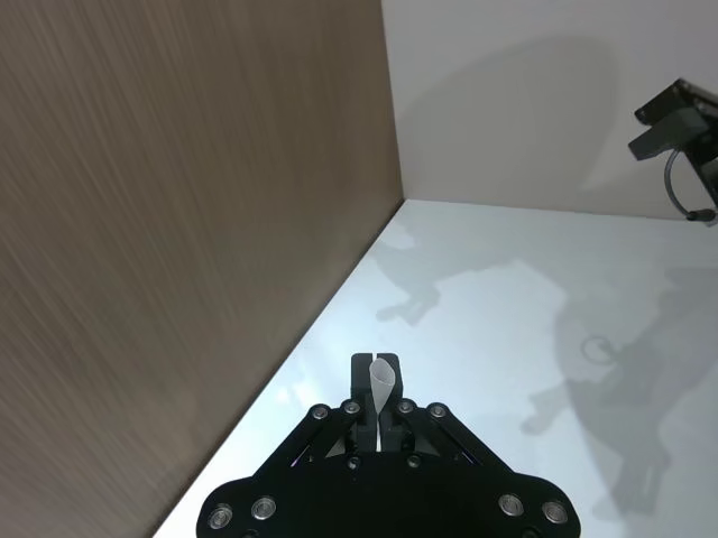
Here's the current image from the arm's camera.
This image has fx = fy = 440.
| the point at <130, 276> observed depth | 0.33 m |
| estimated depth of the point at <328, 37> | 0.51 m |
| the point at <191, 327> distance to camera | 0.39 m |
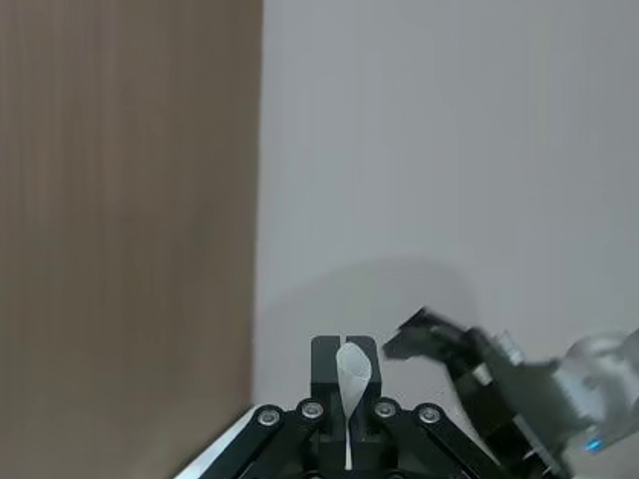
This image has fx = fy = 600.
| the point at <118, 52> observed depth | 0.54 m |
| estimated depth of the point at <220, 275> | 0.77 m |
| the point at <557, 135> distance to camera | 0.69 m |
